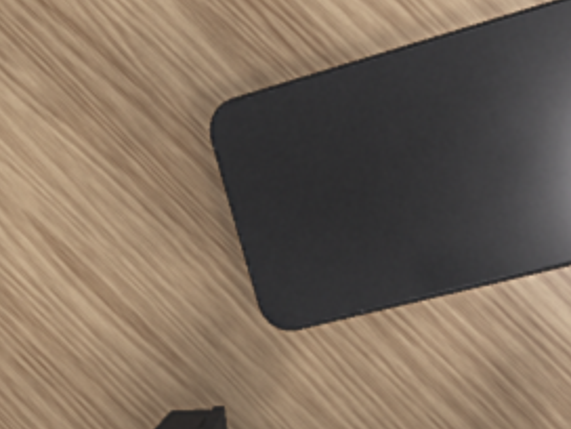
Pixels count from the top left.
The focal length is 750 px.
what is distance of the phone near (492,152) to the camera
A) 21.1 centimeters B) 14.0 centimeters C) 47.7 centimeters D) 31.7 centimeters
A)
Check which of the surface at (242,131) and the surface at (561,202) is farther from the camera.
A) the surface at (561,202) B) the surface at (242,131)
B)
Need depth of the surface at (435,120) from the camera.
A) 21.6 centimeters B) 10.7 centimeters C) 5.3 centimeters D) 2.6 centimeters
A)
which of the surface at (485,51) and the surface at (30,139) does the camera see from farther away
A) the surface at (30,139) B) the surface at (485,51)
A)
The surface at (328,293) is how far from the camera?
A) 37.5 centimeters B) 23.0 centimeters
B)
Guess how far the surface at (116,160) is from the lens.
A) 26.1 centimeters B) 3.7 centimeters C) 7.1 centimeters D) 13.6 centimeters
A)
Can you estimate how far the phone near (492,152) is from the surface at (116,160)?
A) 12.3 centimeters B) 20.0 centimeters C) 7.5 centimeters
A)
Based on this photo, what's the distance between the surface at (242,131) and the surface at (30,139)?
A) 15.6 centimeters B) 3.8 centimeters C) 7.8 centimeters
C)
